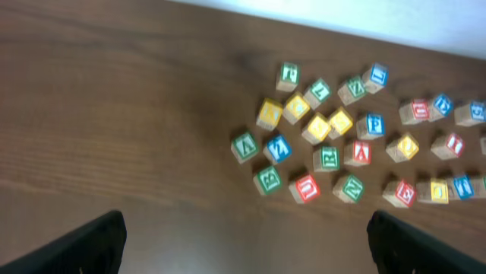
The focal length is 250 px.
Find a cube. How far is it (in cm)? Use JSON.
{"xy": [348, 189], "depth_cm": 36.6}
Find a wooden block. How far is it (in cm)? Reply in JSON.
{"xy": [289, 75], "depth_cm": 40.2}
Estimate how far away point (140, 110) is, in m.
0.383
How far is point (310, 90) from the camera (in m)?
0.400
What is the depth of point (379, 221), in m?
0.087
